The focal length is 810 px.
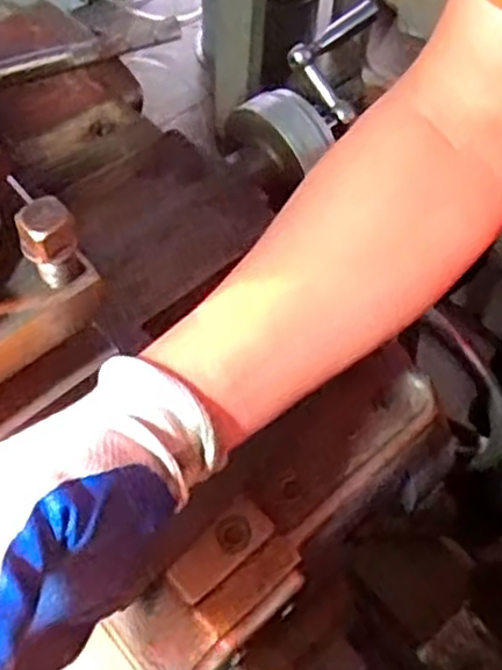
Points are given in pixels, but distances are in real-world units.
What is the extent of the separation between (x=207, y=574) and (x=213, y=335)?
172mm

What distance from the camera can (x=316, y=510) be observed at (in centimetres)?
48.5

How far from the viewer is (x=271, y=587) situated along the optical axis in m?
0.464

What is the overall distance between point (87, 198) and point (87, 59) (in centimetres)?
16.3

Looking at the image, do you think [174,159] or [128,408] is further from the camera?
[174,159]

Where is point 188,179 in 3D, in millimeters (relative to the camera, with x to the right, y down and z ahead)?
(-44, -111, 573)

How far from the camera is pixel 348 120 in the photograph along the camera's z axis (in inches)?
25.50

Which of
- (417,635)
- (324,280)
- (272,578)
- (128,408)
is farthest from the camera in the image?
(417,635)

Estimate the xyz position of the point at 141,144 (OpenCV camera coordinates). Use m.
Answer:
(-0.082, -0.142, 0.599)

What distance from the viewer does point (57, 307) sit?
328 mm

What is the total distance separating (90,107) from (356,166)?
13.61 inches

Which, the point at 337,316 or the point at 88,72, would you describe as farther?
the point at 88,72

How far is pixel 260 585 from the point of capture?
464 mm

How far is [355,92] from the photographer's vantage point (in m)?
1.824

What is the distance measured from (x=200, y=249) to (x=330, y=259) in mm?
199

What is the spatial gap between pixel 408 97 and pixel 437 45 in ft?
0.091

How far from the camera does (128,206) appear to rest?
561mm

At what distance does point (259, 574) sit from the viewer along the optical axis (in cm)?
46.5

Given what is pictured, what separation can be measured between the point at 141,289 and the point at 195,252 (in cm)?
4.5

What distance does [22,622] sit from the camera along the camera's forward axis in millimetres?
261

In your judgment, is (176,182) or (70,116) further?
(70,116)

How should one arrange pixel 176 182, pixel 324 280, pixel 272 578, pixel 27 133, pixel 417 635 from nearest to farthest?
pixel 324 280 → pixel 272 578 → pixel 176 182 → pixel 27 133 → pixel 417 635

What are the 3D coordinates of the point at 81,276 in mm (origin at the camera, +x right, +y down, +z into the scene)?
(-68, -24, 331)
